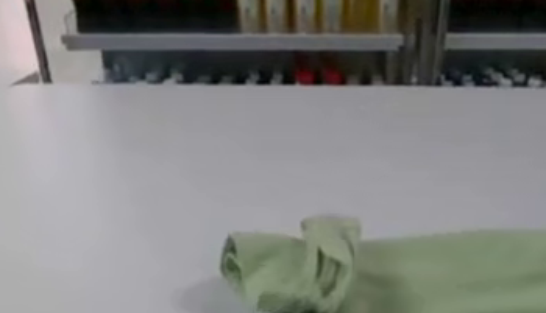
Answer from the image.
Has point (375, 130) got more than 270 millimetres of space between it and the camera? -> Yes
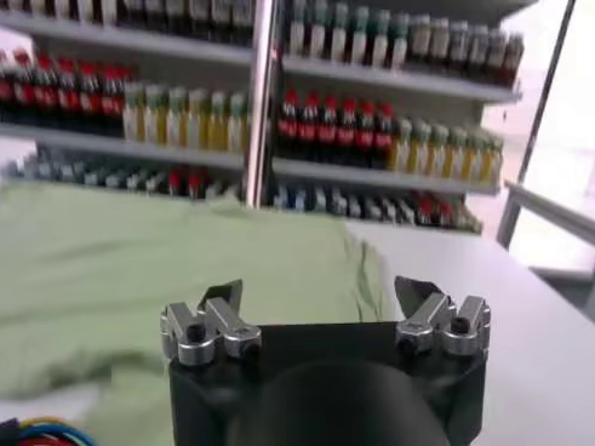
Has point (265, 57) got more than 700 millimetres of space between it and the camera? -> Yes
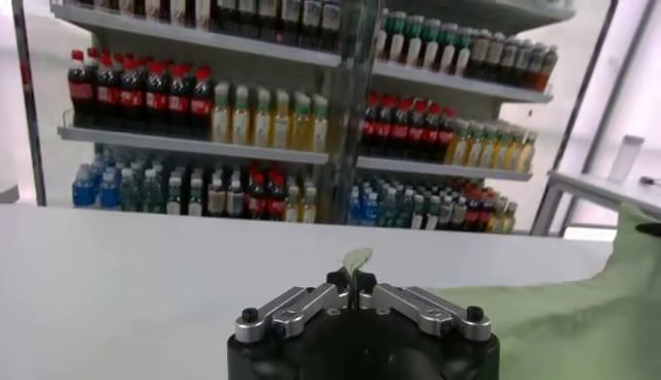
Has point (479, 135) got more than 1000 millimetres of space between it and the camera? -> Yes
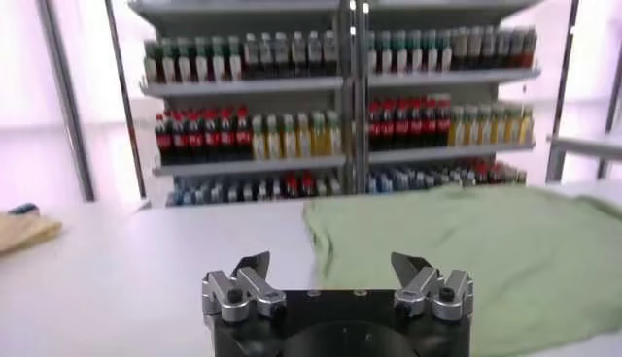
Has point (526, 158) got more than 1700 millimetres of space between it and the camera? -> Yes
